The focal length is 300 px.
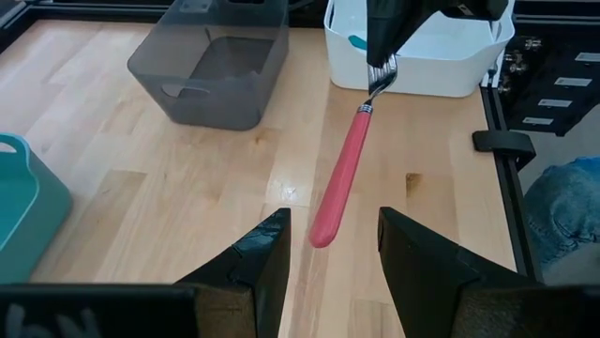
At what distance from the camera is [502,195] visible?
29.9 centimetres

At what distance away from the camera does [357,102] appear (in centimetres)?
37.7

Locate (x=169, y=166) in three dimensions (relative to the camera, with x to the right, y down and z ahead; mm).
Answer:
(-152, -6, 345)

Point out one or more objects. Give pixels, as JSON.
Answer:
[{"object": "white bin", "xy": [422, 56]}]

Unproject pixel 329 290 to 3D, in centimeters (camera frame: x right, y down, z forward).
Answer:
(2.3, 10.3, 26.3)

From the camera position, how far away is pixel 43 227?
28.4 centimetres

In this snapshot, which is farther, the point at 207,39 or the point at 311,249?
the point at 207,39

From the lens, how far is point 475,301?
0.171 ft

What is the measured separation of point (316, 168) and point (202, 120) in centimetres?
14.7

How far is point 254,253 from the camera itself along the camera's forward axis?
0.071 meters

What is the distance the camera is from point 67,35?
1.659 ft

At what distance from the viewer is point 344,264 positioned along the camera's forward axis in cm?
27.4

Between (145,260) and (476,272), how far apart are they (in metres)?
0.300

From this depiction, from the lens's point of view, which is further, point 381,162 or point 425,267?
point 381,162

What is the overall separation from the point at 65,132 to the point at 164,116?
5.06 inches

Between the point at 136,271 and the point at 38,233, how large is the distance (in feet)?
0.315

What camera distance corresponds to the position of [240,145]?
1.160 ft

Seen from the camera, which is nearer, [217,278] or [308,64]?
[217,278]
